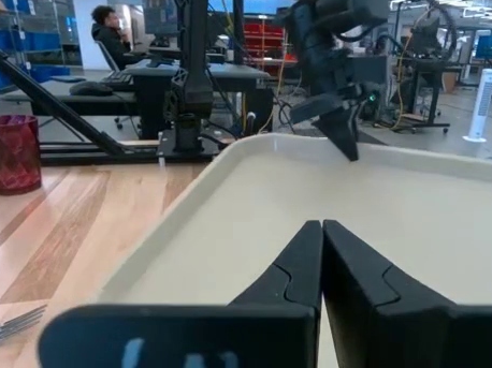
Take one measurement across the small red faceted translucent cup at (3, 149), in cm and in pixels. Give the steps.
Real size: about 13.1 cm
Edge pixels: (1, 116), (6, 194)
Size in the image = sqrt((6 - 1)^2 + (194 - 116)^2) = 78 px
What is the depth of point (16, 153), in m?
0.54
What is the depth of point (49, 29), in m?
4.22
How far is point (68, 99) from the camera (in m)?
1.00
